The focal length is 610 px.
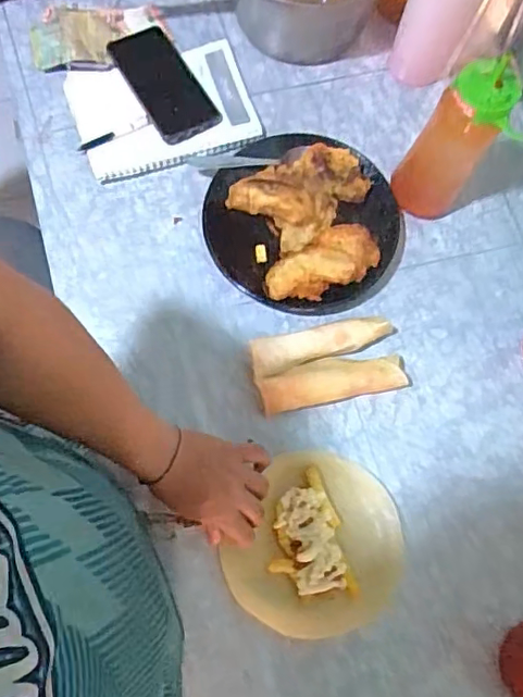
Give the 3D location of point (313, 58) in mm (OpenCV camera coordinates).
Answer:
(63, -361, 799)

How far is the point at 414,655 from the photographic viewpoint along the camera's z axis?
0.600m

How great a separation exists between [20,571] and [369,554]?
0.431 m

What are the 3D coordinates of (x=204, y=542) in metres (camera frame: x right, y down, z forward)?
(-0.058, 0.198, 0.600)

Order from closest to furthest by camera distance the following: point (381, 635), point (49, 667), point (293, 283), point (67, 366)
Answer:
1. point (49, 667)
2. point (67, 366)
3. point (381, 635)
4. point (293, 283)

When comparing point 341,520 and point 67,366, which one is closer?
point 67,366

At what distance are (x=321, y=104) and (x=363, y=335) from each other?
1.028 ft

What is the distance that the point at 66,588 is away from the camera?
28.6 centimetres

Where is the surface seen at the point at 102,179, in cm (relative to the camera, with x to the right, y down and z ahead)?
(-18.9, -19.8, 72.6)

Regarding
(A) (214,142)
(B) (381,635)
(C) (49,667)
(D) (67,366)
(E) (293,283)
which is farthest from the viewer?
(A) (214,142)

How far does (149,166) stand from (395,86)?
0.330 metres

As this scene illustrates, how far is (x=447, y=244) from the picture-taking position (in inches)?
29.21

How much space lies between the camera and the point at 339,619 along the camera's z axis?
1.920 feet

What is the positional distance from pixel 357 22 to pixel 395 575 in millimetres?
635

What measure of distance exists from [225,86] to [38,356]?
527mm

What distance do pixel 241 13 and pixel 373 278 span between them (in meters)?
0.368

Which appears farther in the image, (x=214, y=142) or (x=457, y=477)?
(x=214, y=142)

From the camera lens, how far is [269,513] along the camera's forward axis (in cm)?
62.4

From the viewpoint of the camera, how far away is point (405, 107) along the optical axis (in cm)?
80.7

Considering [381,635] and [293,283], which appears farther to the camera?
[293,283]

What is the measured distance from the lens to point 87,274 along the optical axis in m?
0.691

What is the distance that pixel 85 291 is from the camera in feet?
2.230

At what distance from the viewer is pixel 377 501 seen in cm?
62.7
